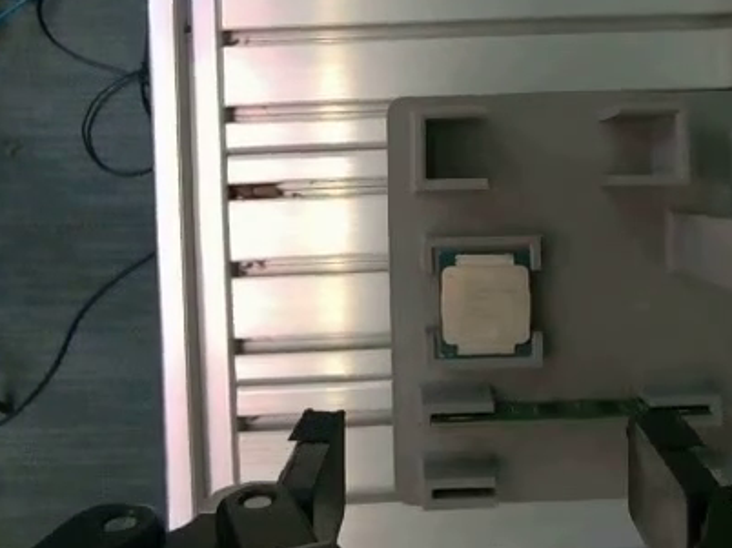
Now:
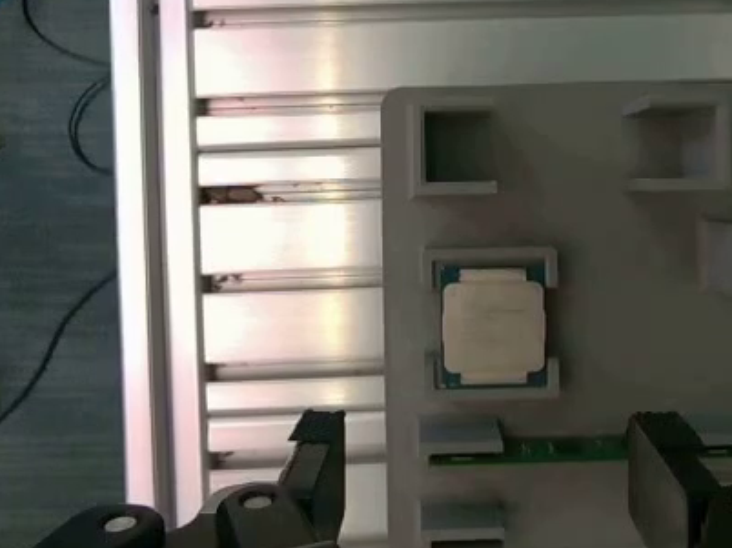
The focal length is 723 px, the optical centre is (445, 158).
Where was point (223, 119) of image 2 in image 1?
[248, 125]
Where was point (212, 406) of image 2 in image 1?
[240, 376]
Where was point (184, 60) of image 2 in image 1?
[215, 74]
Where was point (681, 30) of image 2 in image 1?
[650, 45]
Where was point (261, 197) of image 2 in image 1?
[282, 193]
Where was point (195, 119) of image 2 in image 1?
[224, 125]
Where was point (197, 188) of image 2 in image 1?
[226, 186]
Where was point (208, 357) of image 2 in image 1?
[237, 333]
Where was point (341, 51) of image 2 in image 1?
[352, 66]
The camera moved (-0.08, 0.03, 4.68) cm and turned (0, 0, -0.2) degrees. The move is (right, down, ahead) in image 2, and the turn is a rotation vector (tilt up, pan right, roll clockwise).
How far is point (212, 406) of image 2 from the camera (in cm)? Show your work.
Match in image 1: (240, 376)
Lens distortion: small
Corrected for the turn = (240, 376) rotated by (0, 0, 0.2) degrees = (239, 375)
Disparity in y = 375 - 406 = -31 px
Pixels from centre = 375 - 158 = 217 px
Depth = (focal length * move down - pixels from centre * move ahead) / disparity = (723 * 0.03 - 217 * 4.68) / (-31) = (21.69 - 1015.56) / (-31) = -993.87 / (-31) = 32.1 cm
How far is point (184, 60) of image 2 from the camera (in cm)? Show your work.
Match in image 1: (215, 74)
Lens distortion: small
Corrected for the turn = (215, 74) rotated by (0, 0, 0.2) degrees = (215, 73)
Disparity in x = 215 - 184 = 31 px
Pixels from centre = 215 - 445 = -230 px
Depth = (focal length * move right - pixels from centre * move ahead) / disparity = (723 * (-0.08) - (-230) * 4.68) / 31 = (-57.84 - (-1076.4)) / 31 = 1018.56 / 31 = 32.9 cm
